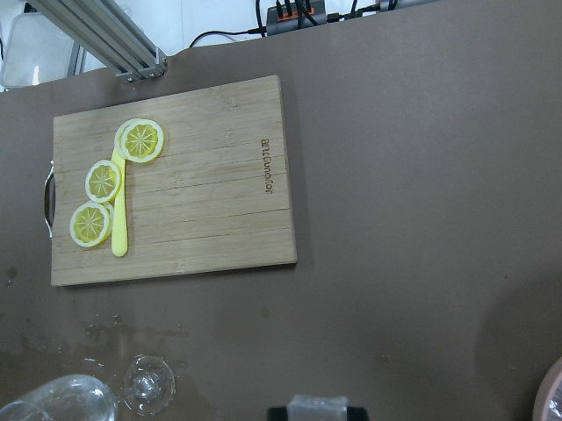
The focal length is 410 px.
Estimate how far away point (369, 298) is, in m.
0.465
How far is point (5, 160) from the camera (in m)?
0.606
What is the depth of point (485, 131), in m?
0.469
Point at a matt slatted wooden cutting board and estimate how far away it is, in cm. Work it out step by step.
Pixel: (209, 203)
Edges: (156, 99), (175, 274)
Apparent size = sqrt((175 - 156)^2 + (274 - 99)^2) = 176 px
Actual size ≈ 23.7 cm
Depth = focal length * actual size / apparent size = 410 * 23.7 / 176 = 55.2 cm
